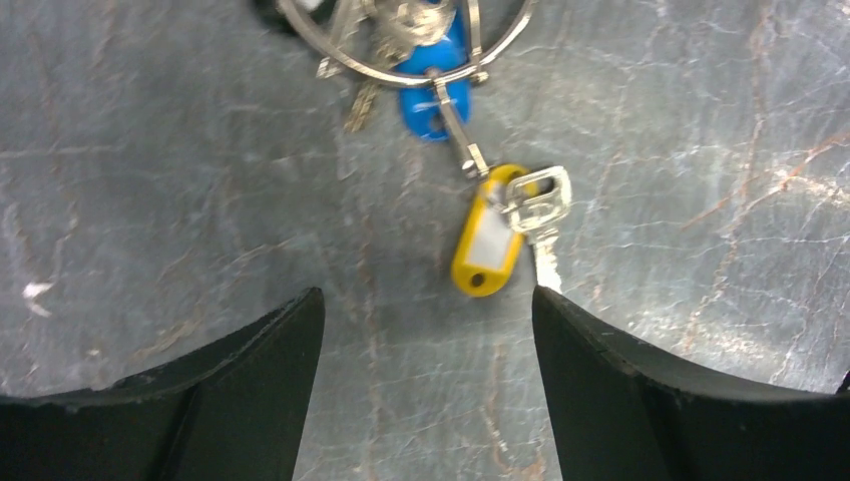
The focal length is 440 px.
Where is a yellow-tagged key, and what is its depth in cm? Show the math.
Position in the image: (491, 243)
Opposite edges: (467, 221), (522, 240)
Size in the image = √((522 − 467)² + (240 − 221)²) = 58 px
Physical size ≈ 2.2 cm
Depth = focal length × physical size / size in the image = 440 × 2.2 / 58 = 16.7 cm
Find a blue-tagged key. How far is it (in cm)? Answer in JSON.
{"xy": [444, 55], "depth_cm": 13.2}
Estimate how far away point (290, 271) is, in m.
0.148
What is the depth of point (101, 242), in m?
0.136
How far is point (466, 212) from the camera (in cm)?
15.2
